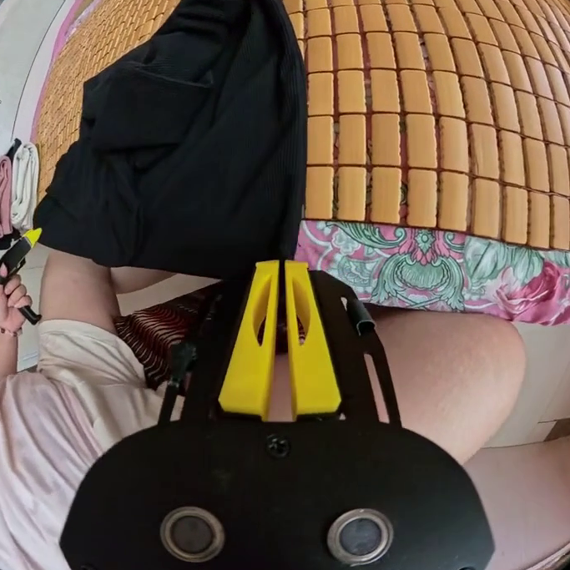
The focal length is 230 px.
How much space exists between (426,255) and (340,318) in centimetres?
10.3

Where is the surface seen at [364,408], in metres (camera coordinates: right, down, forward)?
(0.022, 0.035, 0.059)

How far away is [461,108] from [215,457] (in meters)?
0.21

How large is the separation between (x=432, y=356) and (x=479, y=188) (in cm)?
12.0

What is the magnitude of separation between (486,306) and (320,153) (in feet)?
0.57

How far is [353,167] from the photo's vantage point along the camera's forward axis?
14.4 cm

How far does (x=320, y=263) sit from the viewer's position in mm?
180

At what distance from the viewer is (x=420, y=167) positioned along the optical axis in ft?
0.41

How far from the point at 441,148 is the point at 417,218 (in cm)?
5.0

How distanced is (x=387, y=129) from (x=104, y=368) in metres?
0.45

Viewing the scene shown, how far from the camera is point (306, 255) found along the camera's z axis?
0.592 ft

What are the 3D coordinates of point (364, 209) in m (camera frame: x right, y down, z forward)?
(0.054, -0.050, 0.148)

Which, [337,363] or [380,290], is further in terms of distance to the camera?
[380,290]

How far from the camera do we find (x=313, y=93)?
136mm

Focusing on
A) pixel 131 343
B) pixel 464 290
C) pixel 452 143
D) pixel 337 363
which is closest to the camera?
pixel 337 363

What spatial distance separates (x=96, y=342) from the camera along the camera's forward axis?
304mm

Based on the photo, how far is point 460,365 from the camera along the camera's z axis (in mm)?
133

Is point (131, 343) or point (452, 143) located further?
point (131, 343)

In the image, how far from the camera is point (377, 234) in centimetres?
15.3

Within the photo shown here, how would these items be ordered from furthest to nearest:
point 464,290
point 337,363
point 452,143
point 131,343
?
point 131,343, point 464,290, point 452,143, point 337,363

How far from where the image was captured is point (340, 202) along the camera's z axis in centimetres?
15.2

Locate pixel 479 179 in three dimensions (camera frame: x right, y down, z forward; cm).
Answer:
(12.8, -6.5, 11.2)

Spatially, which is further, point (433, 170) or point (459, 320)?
point (459, 320)
